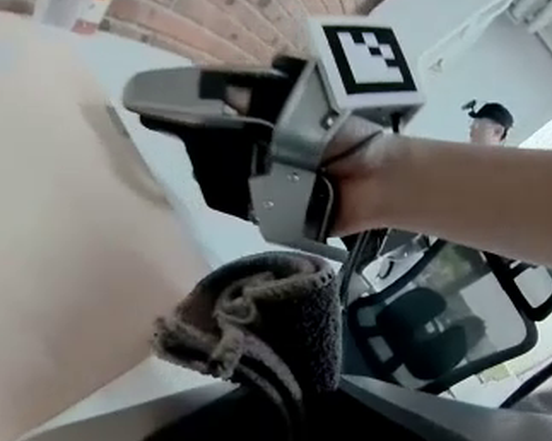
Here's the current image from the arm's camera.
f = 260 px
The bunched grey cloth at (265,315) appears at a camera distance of 7.2 centimeters.
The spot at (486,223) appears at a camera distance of 13.8 centimeters.
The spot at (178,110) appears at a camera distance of 14.8 centimeters.
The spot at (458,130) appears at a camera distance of 167.6 centimeters.
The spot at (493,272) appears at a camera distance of 69.6 centimeters.
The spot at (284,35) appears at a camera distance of 80.5 centimeters.
